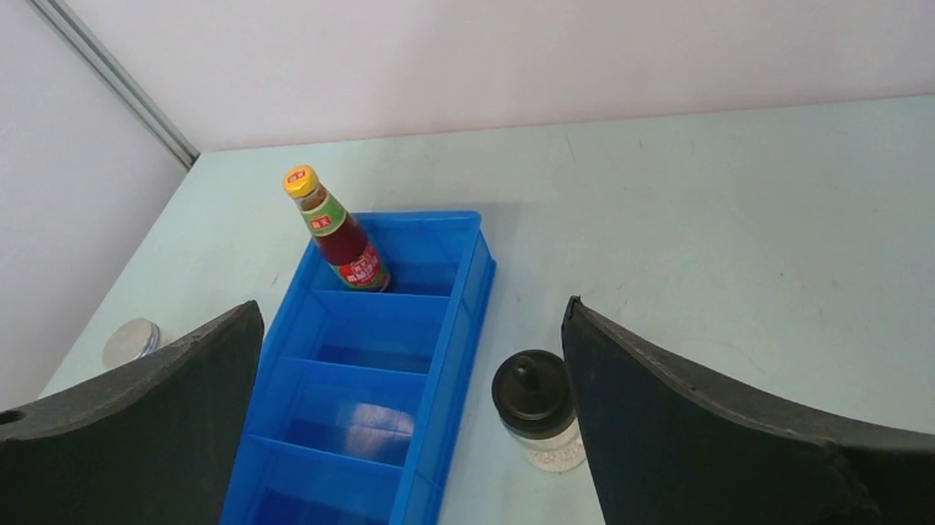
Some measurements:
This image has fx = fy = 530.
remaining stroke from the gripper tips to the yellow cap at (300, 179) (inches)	11.2
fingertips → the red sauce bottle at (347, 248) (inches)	16.0
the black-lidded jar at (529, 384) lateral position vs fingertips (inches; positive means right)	3.3
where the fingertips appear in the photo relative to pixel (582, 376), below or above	above
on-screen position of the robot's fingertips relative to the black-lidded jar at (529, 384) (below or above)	above
